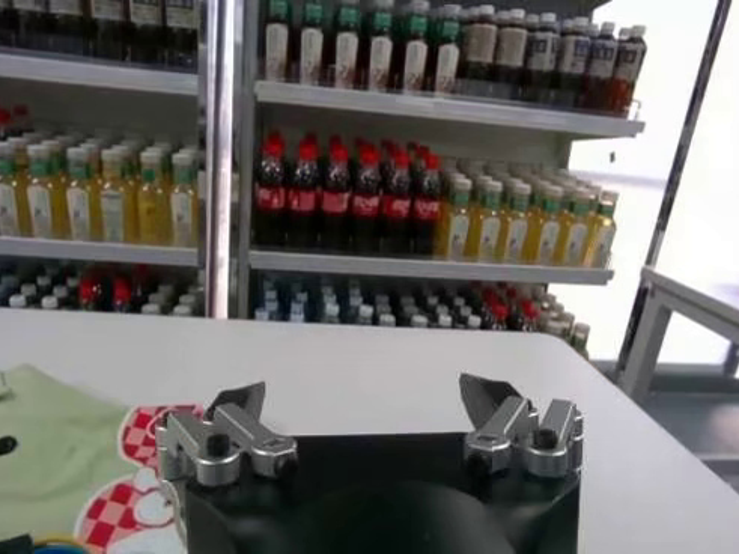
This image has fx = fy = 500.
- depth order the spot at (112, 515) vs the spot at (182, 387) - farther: spot at (182, 387)
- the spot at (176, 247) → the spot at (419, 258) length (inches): 21.4
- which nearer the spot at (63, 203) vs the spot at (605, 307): spot at (63, 203)
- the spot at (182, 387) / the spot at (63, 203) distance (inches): 31.8
